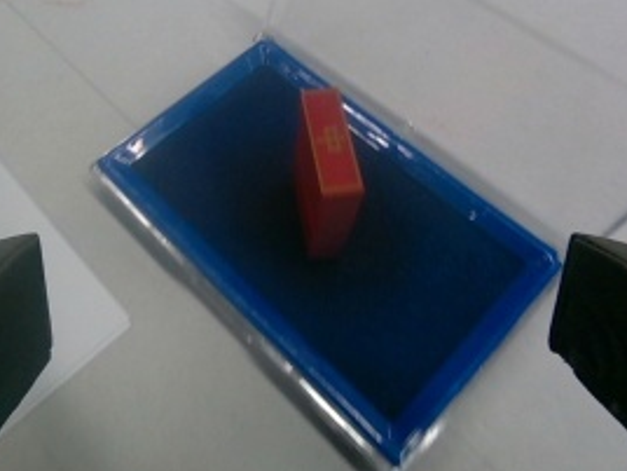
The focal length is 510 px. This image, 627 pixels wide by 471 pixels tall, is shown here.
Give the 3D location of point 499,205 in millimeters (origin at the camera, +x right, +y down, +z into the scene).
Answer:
(66, -11, 193)

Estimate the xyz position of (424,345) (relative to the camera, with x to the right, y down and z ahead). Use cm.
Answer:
(3.1, 3.2, 15.3)

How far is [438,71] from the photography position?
0.216 m

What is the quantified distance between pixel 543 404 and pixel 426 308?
4.7 cm

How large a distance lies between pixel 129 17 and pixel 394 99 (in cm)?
12.3

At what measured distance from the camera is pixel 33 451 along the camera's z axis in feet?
0.471

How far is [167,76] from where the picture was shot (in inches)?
8.08

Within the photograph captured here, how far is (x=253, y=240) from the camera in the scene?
0.161 meters

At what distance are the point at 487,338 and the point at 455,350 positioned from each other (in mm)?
10

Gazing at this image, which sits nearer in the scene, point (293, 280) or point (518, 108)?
point (293, 280)

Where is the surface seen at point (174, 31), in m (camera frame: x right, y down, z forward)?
(-0.061, -0.090, 0.216)

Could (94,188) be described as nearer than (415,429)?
No

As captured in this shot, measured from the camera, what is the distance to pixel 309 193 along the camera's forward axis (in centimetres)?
14.1

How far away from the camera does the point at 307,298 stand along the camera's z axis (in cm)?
15.5

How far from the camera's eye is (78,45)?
0.209 metres

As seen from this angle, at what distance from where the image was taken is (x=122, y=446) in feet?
0.482

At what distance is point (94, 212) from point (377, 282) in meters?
0.103

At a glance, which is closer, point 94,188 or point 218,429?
point 218,429

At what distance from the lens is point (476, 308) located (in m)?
0.159

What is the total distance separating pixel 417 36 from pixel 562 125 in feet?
0.226

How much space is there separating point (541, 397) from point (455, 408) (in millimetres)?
27

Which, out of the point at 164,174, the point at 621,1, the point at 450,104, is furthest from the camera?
the point at 621,1

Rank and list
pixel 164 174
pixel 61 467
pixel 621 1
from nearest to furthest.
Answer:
pixel 61 467 → pixel 164 174 → pixel 621 1
